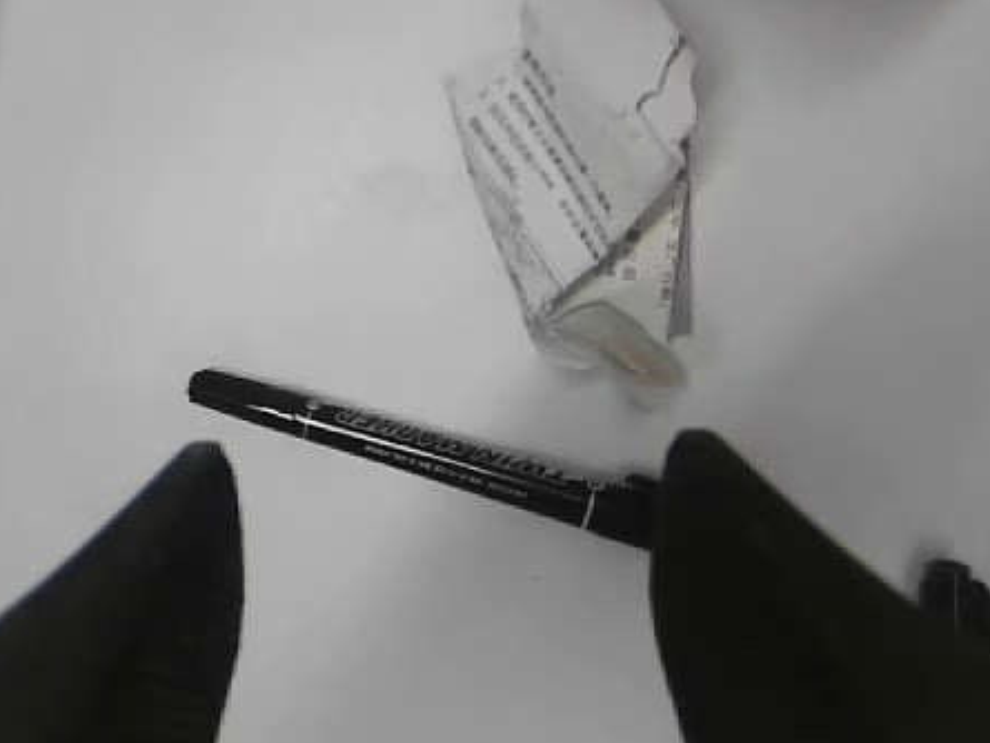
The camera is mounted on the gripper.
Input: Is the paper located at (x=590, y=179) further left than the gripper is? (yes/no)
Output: no
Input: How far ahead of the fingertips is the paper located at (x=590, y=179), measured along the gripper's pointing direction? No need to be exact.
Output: Around 0.10 metres forward.
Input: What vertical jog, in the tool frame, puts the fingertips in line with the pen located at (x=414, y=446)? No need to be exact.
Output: Go 0.05 metres down.
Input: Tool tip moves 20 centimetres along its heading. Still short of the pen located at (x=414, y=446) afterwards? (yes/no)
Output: no
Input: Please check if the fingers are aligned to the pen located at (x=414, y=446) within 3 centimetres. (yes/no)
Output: no
